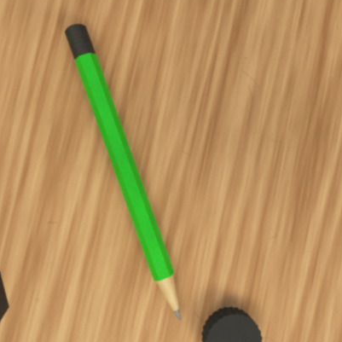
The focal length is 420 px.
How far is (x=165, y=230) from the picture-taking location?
213 mm

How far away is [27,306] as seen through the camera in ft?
0.678

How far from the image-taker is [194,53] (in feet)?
0.714

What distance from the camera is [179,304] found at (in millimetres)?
213

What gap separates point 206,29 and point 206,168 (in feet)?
0.237

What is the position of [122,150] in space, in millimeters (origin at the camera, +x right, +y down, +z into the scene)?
(-23, -10, 203)

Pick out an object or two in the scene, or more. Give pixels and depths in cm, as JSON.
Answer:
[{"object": "pencil", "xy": [123, 162], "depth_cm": 20.3}, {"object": "cap", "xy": [231, 340], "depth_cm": 20.1}]

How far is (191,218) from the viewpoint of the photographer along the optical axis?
8.44 inches

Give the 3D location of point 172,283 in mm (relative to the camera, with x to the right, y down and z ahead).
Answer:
(1, 54, 205)

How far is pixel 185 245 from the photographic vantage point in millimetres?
214

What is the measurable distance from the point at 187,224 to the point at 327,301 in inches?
3.38

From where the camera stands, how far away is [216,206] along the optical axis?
216 millimetres

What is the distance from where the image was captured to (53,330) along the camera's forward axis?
0.680 feet
